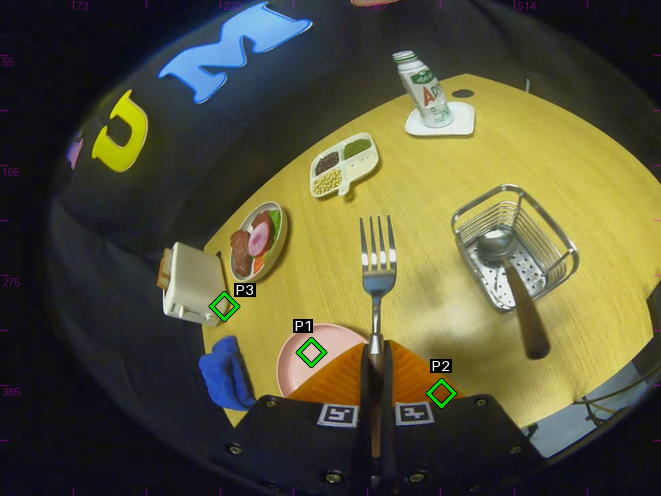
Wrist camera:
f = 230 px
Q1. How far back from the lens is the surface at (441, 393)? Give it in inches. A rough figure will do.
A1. 3

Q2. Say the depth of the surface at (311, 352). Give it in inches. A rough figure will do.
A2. 12

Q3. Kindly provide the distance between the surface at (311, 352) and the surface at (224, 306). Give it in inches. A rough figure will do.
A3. 12

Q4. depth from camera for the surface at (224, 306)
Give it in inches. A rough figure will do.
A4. 19

